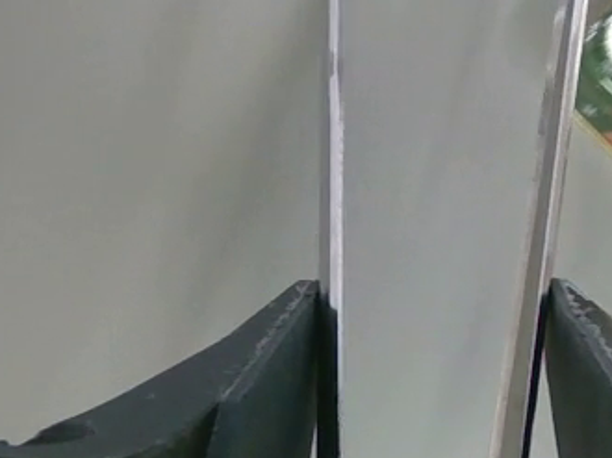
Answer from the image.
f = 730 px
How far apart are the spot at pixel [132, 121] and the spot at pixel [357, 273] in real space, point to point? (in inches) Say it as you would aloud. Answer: four inches
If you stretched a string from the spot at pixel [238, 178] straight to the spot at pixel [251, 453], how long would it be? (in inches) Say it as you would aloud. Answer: eight inches
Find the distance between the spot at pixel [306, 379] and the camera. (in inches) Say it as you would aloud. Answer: five inches
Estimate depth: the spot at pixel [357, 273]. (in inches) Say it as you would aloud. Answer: eleven inches
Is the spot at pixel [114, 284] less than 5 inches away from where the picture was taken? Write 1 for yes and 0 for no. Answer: 0
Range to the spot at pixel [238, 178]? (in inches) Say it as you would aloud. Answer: eleven inches
